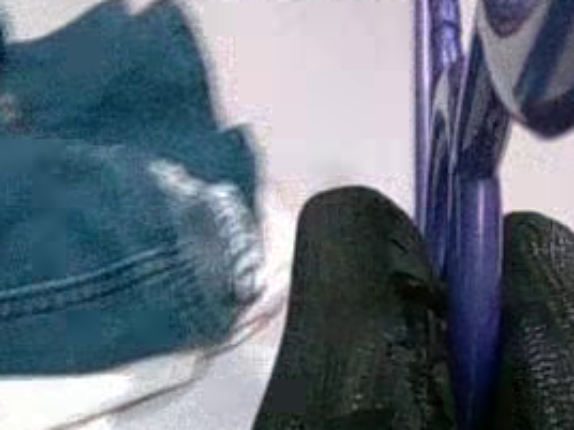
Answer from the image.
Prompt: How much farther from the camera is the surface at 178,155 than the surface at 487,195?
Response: The depth of the surface at 178,155 exceeds that of the surface at 487,195 by 33.2cm.

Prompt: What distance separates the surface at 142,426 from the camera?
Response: As far as I can tell, the surface at 142,426 is 29.5cm from the camera.

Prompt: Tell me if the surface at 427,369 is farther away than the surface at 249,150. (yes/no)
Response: No

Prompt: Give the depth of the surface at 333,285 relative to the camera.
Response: Along the camera's viewing axis, the surface at 333,285 is 7.1cm out.

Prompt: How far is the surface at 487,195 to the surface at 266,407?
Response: The surface at 487,195 and the surface at 266,407 are 2.6cm apart.

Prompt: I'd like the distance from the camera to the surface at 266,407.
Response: The camera sees the surface at 266,407 at a depth of 6.6cm.

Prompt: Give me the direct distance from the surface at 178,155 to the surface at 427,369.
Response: Taking depth into account, the surface at 178,155 and the surface at 427,369 are 35.1cm apart.

